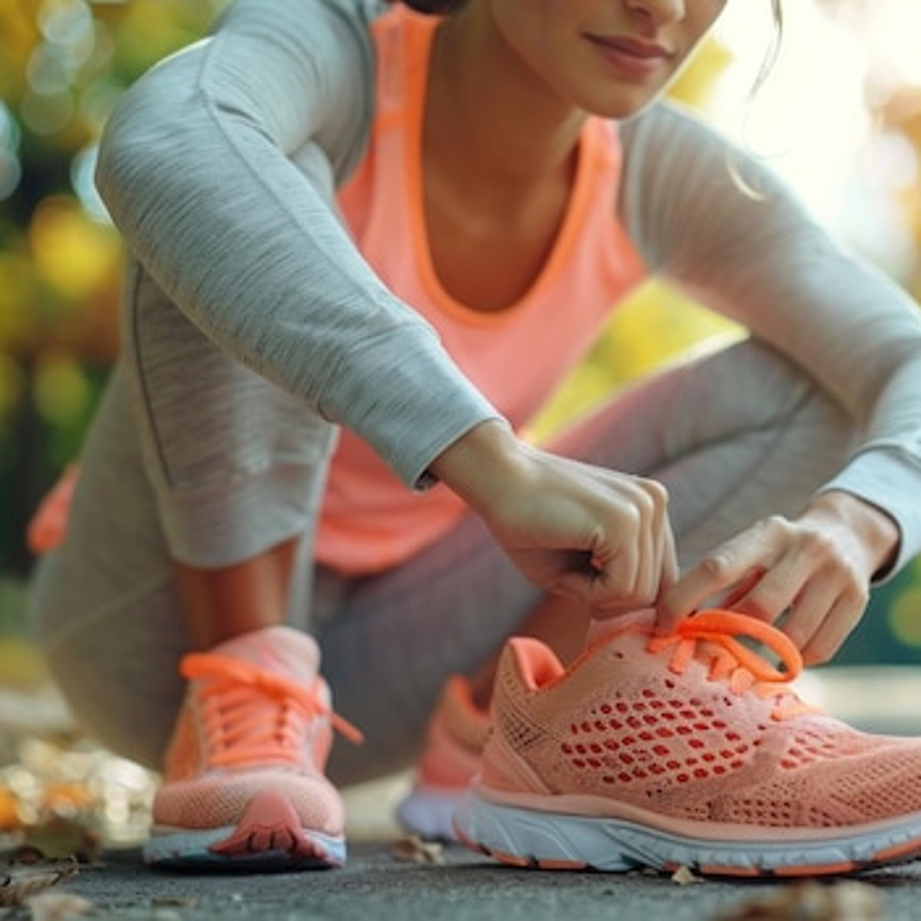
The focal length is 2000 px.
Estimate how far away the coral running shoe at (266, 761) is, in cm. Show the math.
Edges: (254, 631), (254, 868)
True span parallel to the image plane: about 26.6 cm
Span in the image = 868 - 631 = 237 px
Distance = focal length * true span / span in the image = 2000 * 26.6 / 237 = 224.5 cm
